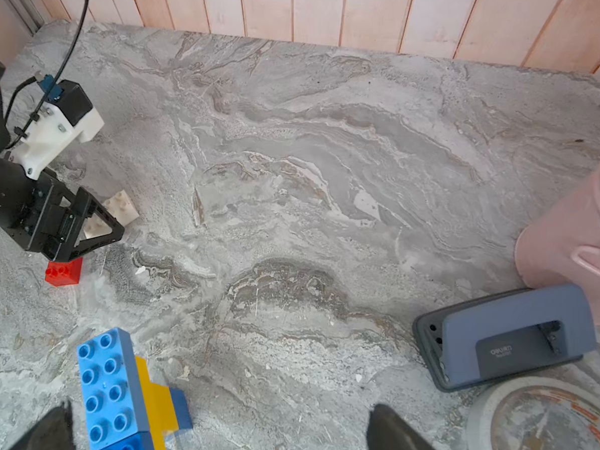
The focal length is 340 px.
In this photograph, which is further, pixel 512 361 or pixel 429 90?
pixel 429 90

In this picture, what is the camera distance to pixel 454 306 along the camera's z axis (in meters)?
0.329

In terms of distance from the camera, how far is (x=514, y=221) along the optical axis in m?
0.376

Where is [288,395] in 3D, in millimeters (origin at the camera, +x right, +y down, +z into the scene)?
(-13, 141, 301)

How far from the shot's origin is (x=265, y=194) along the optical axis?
0.396 m

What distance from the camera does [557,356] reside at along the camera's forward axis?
11.85 inches

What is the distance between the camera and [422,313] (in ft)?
1.101

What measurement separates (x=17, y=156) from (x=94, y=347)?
0.179 m

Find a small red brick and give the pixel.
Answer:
(64, 271)

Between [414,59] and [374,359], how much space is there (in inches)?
14.08

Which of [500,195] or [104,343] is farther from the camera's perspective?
[500,195]

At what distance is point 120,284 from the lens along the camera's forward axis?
1.132 feet

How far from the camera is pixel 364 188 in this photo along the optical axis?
397 millimetres

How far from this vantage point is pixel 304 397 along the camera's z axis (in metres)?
0.300

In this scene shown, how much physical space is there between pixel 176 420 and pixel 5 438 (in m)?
0.195

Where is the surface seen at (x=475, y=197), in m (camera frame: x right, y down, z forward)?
(0.167, -0.025, 0.389)

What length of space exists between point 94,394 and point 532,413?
317 mm

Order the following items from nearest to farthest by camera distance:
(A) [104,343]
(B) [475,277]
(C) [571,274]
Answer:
(A) [104,343]
(C) [571,274]
(B) [475,277]
